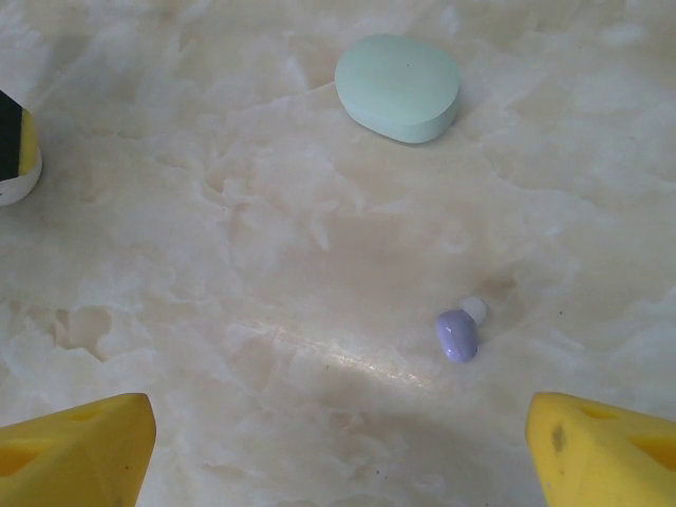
the lilac earbud depth along approach from the fingertips: 2.6 in.
the pale green case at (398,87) depth along approach from the fingertips: 5.1 in.
the pale green case lateral side vs the fingertips: Right.
